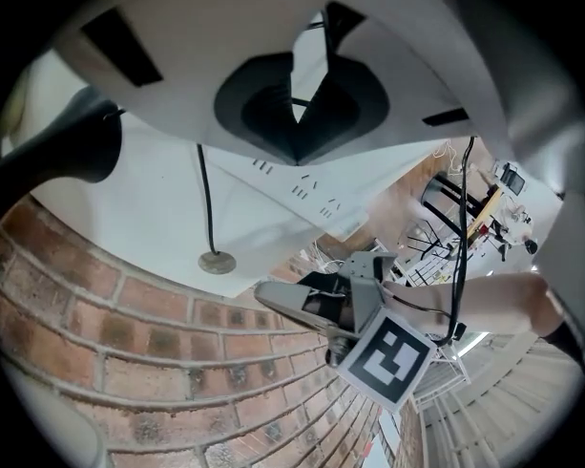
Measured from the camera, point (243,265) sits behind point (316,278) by 1.3 inches.
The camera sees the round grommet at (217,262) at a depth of 8.3 inches.
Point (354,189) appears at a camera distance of 6.9 inches.
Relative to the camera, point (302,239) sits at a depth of 8.6 inches.
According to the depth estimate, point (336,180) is 6.3 inches from the camera.
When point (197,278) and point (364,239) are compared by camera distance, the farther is point (364,239).
